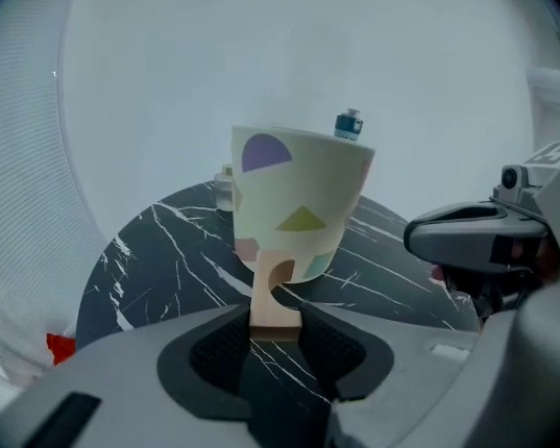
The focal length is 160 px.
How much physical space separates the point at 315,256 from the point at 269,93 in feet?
2.12

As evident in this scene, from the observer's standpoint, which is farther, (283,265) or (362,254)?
(362,254)

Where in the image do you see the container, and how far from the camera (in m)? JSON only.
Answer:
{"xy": [308, 181], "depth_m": 0.132}

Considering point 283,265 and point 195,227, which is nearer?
point 283,265

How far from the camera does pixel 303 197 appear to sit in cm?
14.1

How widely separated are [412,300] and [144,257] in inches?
17.69

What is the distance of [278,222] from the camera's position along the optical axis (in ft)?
0.52

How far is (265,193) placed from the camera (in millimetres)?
148

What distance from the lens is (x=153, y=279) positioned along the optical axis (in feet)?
0.58

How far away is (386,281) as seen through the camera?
238 millimetres

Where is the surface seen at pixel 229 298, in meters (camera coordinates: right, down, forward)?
(-0.063, 0.095, 0.183)

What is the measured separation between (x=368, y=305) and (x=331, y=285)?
6.3 cm

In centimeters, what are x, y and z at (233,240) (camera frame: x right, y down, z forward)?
(-8.4, 2.9, 27.4)

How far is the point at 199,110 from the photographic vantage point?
512mm

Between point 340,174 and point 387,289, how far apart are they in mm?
219

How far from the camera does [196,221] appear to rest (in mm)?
302

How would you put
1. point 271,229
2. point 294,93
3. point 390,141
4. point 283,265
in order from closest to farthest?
point 283,265, point 271,229, point 294,93, point 390,141

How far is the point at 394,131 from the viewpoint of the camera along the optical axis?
56.0 cm
